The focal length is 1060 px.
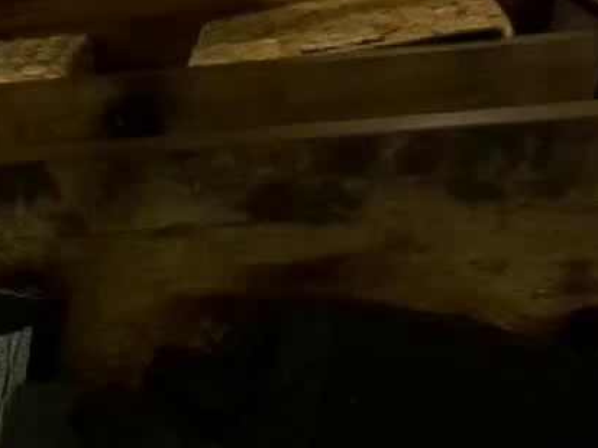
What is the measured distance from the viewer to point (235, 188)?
0.644 metres

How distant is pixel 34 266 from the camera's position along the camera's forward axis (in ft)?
2.158

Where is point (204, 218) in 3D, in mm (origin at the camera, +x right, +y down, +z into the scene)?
(-58, -3, 650)

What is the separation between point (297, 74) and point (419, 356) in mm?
416

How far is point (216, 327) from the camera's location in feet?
2.216

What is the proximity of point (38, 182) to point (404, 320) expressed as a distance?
0.234 meters

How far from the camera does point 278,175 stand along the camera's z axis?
642mm

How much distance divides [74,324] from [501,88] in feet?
1.546

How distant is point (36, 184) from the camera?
0.639m

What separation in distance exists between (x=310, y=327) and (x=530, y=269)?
0.481ft

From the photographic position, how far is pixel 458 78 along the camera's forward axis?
0.965 metres

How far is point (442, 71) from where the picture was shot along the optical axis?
96.3 centimetres

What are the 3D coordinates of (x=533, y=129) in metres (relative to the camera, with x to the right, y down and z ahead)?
(0.131, -0.052, 0.637)

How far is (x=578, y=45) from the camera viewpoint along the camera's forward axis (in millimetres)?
961

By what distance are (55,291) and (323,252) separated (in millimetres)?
171

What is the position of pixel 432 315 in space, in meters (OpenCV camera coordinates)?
(0.078, 0.056, 0.646)

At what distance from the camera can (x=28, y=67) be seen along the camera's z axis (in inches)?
42.97

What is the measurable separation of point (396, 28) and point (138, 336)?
0.504 m
